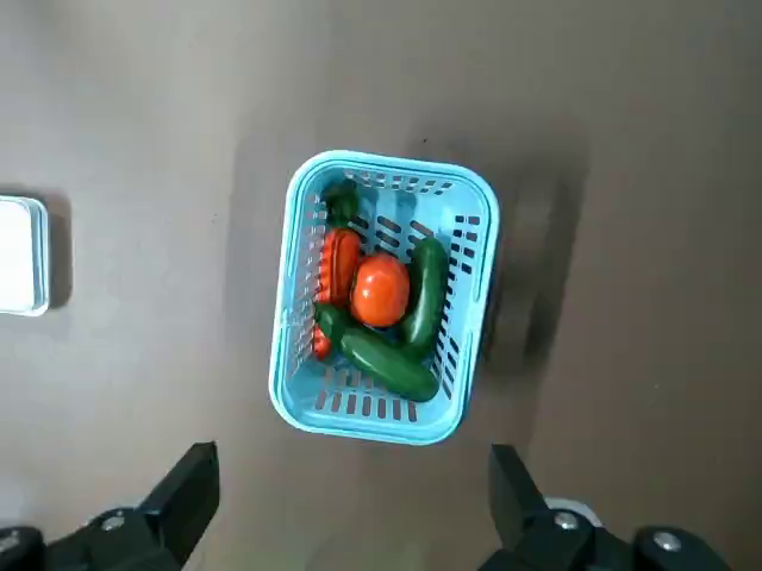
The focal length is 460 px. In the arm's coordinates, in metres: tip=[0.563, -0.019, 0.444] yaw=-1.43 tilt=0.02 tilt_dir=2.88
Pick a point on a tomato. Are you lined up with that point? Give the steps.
Tomato: at (381, 292)
Where the gripper would land: (378, 292)
Gap right in the picture ≈ 0.003 m
Gap up in the picture ≈ 0.001 m
Picture right, in the arm's axes = (cos(yaw), sin(yaw)) = (cos(-1.43), sin(-1.43)) = (0.140, -0.990)
Picture up, in the arm's axes = (-sin(yaw), cos(yaw)) = (0.990, 0.140)
Move = gap right × picture right + gap up × picture up = 0.003 × (0.140, -0.990) + 0.001 × (0.990, 0.140) = (0.001, -0.003) m
Target = tip + move = (0.563, -0.019) + (0.001, -0.003) = (0.564, -0.022) m
Distance to move = √(0.001² + (-0.003)²) = 0.003 m
Lined up (within 0.02 m)? 0.003 < 0.02, so yes
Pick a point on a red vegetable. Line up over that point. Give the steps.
Red vegetable: at (336, 269)
Where the gripper would land: (378, 292)
Gap right in the picture ≈ -0.050 m
Gap up in the picture ≈ 0.023 m
Picture right, in the arm's axes = (cos(yaw), sin(yaw)) = (cos(-1.43), sin(-1.43)) = (0.140, -0.990)
Picture up, in the arm's axes = (-sin(yaw), cos(yaw)) = (0.990, 0.140)
Move = gap right × picture right + gap up × picture up = -0.050 × (0.140, -0.990) + 0.023 × (0.990, 0.140) = (0.016, 0.053) m
Target = tip + move = (0.563, -0.019) + (0.016, 0.053) = (0.579, 0.034) m
Distance to move = √(0.016² + 0.053²) = 0.055 m
Lined up already (within 0.02 m)? 0.055 ≥ 0.02, so no
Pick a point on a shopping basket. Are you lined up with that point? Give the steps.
Shopping basket: at (383, 422)
Where the gripper would land: (378, 292)
Gap right in the picture ≈ 0.004 m
Gap up in the picture ≈ -0.126 m
Picture right, in the arm's axes = (cos(yaw), sin(yaw)) = (cos(-1.43), sin(-1.43)) = (0.140, -0.990)
Picture up, in the arm's axes = (-sin(yaw), cos(yaw)) = (0.990, 0.140)
Move = gap right × picture right + gap up × picture up = 0.004 × (0.140, -0.990) + (-0.126) × (0.990, 0.140) = (-0.124, -0.022) m
Target = tip + move = (0.563, -0.019) + (-0.124, -0.022) = (0.439, -0.041) m
Distance to move = √((-0.124)² + (-0.022)²) = 0.126 m
Lined up (within 0.02 m)? 0.126 ≥ 0.02, so no
